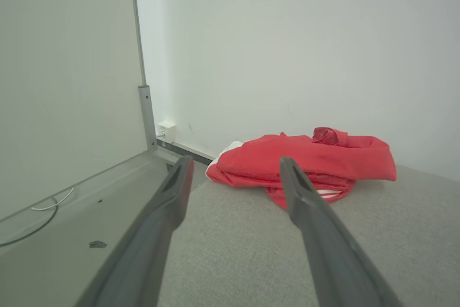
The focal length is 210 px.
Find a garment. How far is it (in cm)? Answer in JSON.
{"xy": [312, 160], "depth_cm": 31.6}
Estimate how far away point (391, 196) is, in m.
0.345
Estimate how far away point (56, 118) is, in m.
0.659
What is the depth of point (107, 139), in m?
0.834
